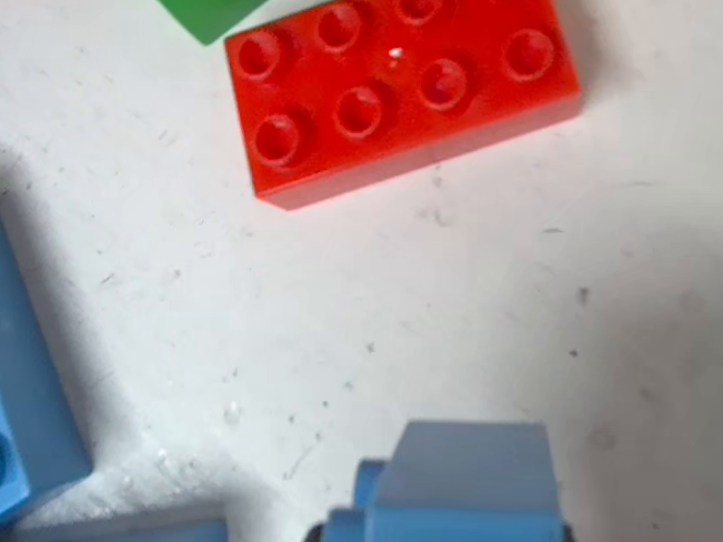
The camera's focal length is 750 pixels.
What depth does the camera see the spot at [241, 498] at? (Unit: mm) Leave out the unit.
161
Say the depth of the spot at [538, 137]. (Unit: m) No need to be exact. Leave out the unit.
0.15
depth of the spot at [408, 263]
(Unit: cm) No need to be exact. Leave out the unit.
15
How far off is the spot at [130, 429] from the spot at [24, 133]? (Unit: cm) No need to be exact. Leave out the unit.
7
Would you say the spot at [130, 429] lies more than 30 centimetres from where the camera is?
No.
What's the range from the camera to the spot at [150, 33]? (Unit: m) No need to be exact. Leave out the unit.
0.17
